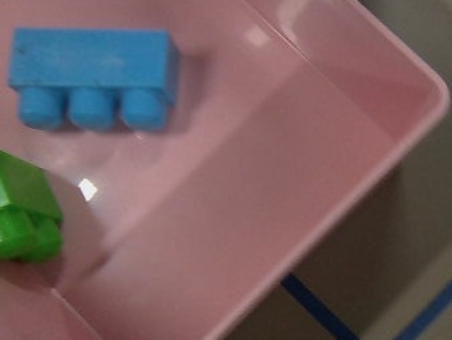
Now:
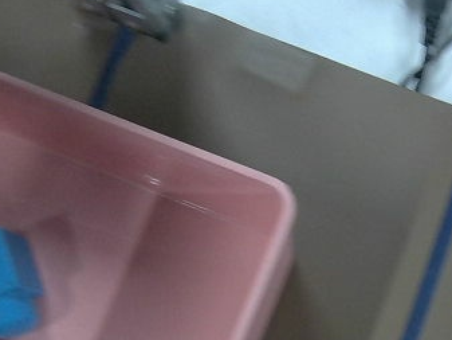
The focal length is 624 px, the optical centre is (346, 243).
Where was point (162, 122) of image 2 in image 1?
hidden
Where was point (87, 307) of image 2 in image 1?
[206, 132]
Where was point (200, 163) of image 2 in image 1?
[375, 37]
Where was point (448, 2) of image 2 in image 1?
out of view
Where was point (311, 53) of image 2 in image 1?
out of view
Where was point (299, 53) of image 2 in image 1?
out of view
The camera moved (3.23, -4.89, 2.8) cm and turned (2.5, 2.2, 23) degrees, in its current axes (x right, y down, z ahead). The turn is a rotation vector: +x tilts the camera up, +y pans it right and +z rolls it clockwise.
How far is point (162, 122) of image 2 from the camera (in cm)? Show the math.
In image 1: hidden, so can't triangulate
Estimated depth ~ 40.0 cm
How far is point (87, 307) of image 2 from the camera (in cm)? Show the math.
In image 1: (206, 132)
Lens distortion: small
With the camera's turn undone = (206, 132) rotated by (-2.5, -2.2, -23) degrees = (155, 227)
Disparity in y = 227 - 307 = -80 px
Pixels from centre = 227 - 243 = -16 px
Depth = (focal length * move down - pixels from centre * move ahead) / disparity = (624 * (-4.89) - (-16) * 2.8) / (-80) = (-3051.36 - (-44.8)) / (-80) = -3006.56 / (-80) = 37.6 cm
